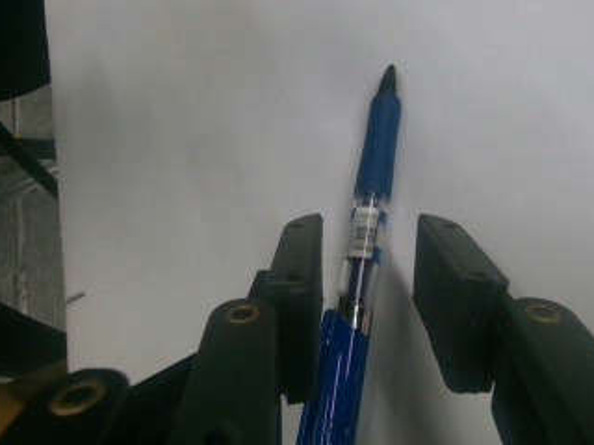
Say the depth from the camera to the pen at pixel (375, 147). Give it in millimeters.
134 mm
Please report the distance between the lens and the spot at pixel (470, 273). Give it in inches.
2.8 in
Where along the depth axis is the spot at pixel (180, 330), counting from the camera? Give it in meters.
0.139 m
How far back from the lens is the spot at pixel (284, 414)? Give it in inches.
4.6 in
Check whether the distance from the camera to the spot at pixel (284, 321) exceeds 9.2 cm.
no
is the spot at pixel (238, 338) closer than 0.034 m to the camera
no
